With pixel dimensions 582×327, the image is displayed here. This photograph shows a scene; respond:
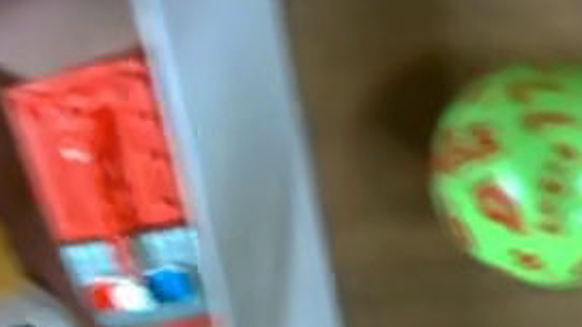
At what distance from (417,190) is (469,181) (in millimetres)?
67

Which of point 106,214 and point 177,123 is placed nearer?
point 177,123

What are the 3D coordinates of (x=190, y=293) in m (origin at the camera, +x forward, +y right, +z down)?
(0.206, -0.027, 0.036)

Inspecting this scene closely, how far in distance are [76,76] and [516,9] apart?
13.5 cm

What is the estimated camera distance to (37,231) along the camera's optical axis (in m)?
0.29

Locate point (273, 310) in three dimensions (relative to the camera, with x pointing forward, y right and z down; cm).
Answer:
(20.7, -0.4, 4.2)

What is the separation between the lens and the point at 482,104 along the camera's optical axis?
0.600 ft

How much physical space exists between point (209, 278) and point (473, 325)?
0.409 feet

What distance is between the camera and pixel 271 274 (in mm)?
208

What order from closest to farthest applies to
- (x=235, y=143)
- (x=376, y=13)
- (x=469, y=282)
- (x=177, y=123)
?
(x=177, y=123) → (x=235, y=143) → (x=376, y=13) → (x=469, y=282)

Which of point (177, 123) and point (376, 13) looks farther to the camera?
point (376, 13)

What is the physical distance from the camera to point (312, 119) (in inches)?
9.84

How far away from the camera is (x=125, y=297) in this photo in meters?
0.21

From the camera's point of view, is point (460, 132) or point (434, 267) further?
point (434, 267)

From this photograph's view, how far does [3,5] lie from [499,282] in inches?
8.15

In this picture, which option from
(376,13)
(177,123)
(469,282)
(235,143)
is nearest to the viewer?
(177,123)

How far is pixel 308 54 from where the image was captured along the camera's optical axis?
0.24 m

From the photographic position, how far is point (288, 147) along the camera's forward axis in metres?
0.24

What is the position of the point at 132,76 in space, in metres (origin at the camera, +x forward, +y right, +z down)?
(0.192, -0.041, -0.023)

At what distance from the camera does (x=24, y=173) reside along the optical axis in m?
0.29

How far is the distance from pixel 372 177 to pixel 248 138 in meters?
0.06

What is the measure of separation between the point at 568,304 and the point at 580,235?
0.08 m

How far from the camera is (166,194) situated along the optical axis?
0.20 metres
